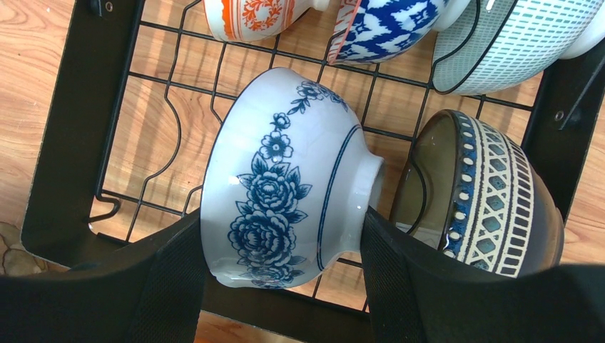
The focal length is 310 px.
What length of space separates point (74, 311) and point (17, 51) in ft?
1.021

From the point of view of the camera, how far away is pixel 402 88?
0.736 feet

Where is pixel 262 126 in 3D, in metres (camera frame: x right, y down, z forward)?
(-0.014, -0.016, 0.113)

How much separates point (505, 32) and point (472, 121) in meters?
0.037

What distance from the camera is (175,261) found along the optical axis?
0.314ft

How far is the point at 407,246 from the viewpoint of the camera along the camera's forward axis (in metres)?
0.092

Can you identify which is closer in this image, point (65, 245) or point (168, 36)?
point (65, 245)

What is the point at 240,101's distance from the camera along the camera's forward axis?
4.71 inches

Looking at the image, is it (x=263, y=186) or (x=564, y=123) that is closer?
(x=263, y=186)

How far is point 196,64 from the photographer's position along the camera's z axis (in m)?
0.240

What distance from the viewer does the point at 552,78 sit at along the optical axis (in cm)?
18.2

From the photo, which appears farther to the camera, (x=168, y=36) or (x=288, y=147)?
(x=168, y=36)

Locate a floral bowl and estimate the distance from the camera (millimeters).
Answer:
(285, 163), 111 millimeters

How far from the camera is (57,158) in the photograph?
18.7 cm

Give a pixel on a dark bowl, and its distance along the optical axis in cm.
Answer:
(485, 193), 11.3 cm

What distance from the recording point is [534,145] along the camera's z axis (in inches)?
7.29

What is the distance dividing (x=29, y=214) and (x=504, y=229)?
24.3cm

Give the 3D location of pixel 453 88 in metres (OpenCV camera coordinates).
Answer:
(0.081, -0.043, 0.160)

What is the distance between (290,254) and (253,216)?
2.2 centimetres
